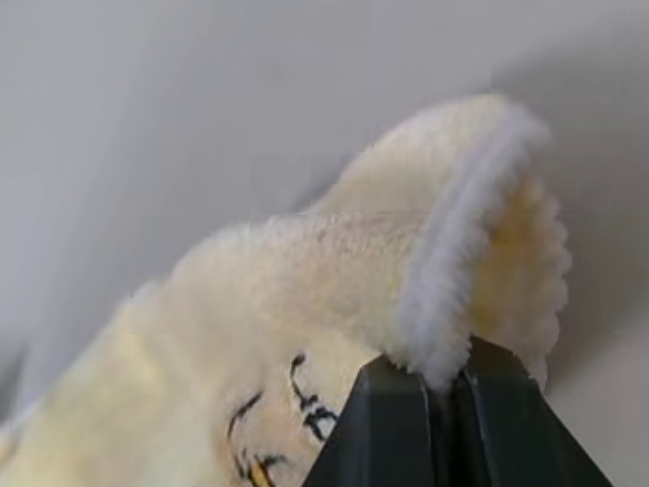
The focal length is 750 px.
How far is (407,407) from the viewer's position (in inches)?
2.83

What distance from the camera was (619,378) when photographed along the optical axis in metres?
0.14

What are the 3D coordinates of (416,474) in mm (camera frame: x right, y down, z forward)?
(8, 21, 65)

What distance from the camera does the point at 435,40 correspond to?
0.20 m

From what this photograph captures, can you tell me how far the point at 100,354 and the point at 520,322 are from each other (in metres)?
0.19

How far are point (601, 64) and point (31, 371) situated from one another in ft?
1.25

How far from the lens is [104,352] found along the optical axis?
0.26 metres

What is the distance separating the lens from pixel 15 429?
36.6cm

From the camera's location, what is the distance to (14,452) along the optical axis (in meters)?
0.36

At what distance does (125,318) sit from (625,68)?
0.18 m

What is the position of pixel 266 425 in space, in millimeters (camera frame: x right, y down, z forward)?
(-11, 36, 144)

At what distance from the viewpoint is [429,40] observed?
19.7 centimetres

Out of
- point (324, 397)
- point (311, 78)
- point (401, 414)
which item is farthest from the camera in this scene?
point (311, 78)

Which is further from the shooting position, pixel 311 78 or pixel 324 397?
pixel 311 78

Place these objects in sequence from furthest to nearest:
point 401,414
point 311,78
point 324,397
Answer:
point 311,78
point 324,397
point 401,414

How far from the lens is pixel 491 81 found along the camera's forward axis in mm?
176

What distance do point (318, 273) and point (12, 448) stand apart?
0.30 m

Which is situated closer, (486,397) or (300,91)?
(486,397)

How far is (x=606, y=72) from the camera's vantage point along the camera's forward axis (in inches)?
5.94

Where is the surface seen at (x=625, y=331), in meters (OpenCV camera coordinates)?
(0.057, 0.017, 0.138)

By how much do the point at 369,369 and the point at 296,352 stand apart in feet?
0.17
